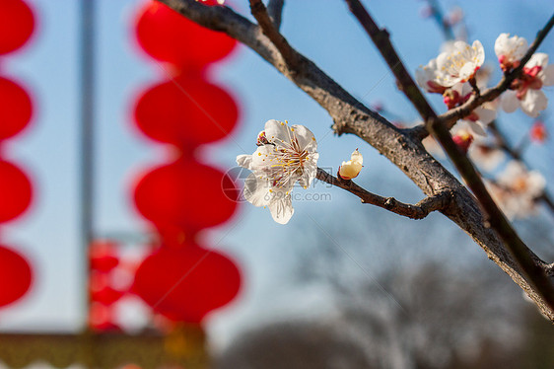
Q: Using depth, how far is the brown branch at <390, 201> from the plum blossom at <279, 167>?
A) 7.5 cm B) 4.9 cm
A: B)
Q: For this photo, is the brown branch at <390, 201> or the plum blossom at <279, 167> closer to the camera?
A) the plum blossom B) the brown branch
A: B)
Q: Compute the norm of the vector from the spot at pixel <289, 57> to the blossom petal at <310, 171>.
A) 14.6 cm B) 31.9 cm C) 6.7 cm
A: C)
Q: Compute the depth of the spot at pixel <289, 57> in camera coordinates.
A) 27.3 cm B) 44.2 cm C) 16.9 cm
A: A)
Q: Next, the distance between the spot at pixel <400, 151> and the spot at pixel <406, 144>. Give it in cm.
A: 0.3 cm.
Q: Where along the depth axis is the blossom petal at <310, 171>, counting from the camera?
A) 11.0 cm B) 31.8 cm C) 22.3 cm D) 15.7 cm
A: C)
